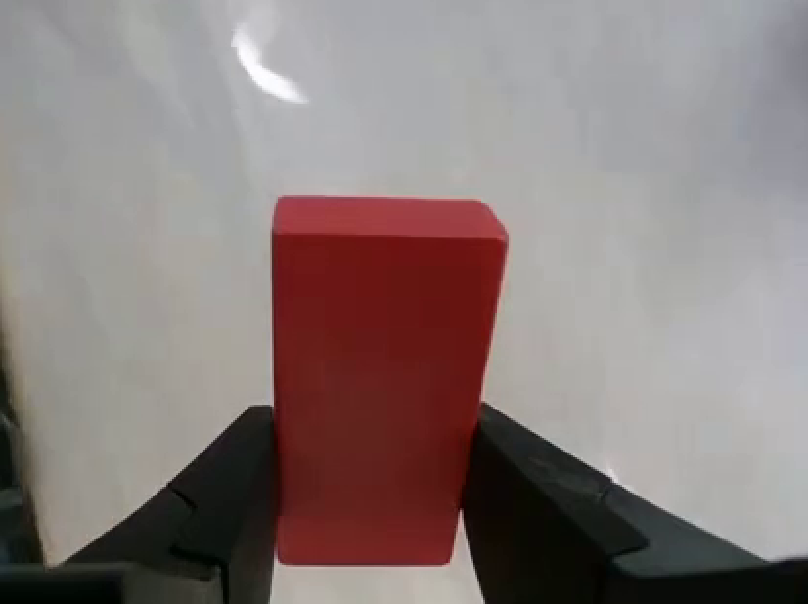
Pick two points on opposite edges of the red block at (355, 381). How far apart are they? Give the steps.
Real size ≈ 2.9 cm
Opposite edges: (274, 381), (482, 381)
Size in the image = 482 - 274 = 208 px
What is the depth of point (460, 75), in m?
0.317
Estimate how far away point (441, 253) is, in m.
0.080
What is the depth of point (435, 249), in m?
0.080
